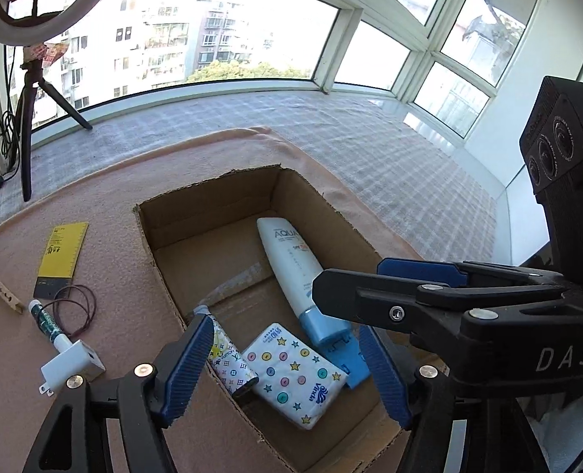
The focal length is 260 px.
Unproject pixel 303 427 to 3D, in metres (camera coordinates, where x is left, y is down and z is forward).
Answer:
(-0.009, 0.132, 0.143)

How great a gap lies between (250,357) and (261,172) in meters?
0.181

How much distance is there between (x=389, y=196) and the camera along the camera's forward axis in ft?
1.445

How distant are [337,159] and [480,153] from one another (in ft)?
3.767

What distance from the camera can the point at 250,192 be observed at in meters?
0.274

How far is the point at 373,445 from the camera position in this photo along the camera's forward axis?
0.130 meters

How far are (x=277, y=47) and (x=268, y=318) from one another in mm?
702

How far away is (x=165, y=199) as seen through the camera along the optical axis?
0.669ft

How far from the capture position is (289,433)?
0.162 m

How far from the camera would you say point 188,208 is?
229 millimetres

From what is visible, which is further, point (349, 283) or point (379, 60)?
point (379, 60)

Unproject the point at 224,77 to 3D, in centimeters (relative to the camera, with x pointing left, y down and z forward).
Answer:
(16.8, -40.8, 55.2)

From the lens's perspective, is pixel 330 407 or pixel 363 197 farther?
pixel 363 197

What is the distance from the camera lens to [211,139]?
388mm

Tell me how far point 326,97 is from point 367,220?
1.868 feet

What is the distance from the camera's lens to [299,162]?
16.17 inches
